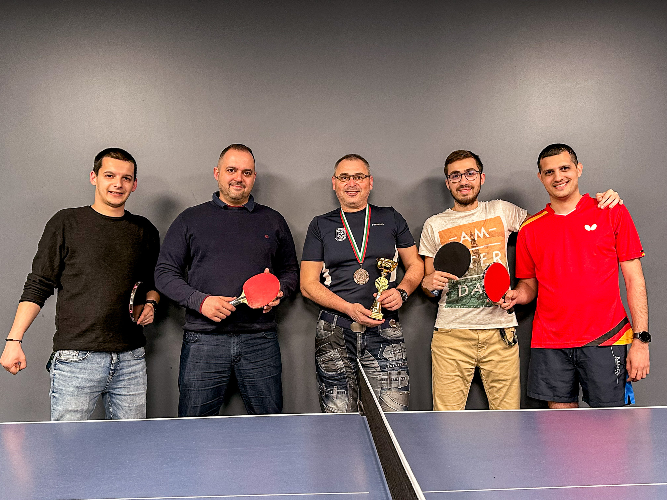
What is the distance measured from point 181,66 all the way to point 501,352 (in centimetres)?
314

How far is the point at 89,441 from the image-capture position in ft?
5.97

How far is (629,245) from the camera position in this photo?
2.94 meters

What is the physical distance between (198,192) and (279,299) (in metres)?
1.17

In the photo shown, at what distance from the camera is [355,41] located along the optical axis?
367 cm

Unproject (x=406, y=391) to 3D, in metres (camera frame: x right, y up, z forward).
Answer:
(0.49, -0.94, 3.16)

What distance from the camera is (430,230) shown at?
3.40 m

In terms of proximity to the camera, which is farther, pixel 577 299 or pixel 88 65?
pixel 88 65

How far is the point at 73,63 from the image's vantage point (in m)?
3.62

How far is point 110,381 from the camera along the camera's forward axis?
9.58ft

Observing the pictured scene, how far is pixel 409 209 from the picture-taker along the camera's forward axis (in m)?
3.66

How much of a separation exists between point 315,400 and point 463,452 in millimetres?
2058

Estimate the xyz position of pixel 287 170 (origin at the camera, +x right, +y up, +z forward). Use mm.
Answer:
(-352, 614, 3645)

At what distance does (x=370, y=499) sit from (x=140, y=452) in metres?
0.88

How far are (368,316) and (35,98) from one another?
300 centimetres

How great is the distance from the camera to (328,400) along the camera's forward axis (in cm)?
319

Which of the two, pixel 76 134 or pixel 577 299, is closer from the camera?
pixel 577 299

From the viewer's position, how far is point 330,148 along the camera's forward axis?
12.0ft

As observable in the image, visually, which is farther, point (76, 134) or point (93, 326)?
point (76, 134)

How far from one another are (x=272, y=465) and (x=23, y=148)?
3.28 meters

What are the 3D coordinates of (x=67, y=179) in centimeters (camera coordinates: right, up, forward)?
(-201, 53, 359)
